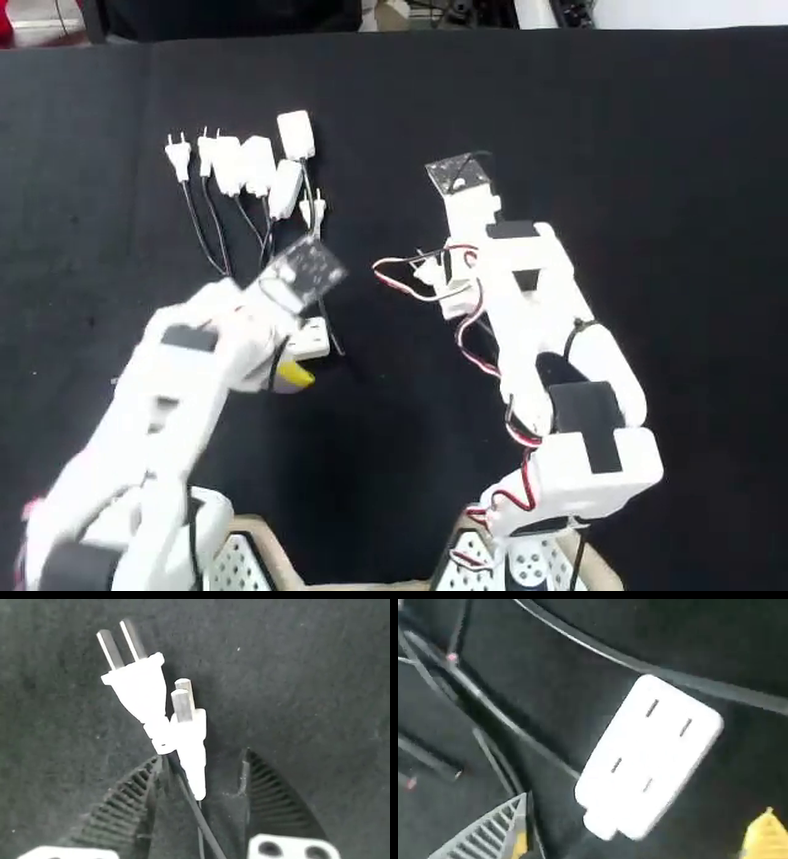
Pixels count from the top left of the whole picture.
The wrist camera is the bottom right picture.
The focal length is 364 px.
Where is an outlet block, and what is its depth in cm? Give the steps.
Location: (647, 763)
Opposite edges: (597, 835), (686, 694)
Span in pixels = sqrt((686 - 597)**2 + (835 - 694)**2) = 167 px
Real span ~ 6.1 cm
Distance = focal length * real span / span in pixels = 364 * 6.1 / 167 = 13.3 cm
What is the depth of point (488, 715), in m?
0.16
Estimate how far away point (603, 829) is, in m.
0.14
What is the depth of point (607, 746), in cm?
13.6
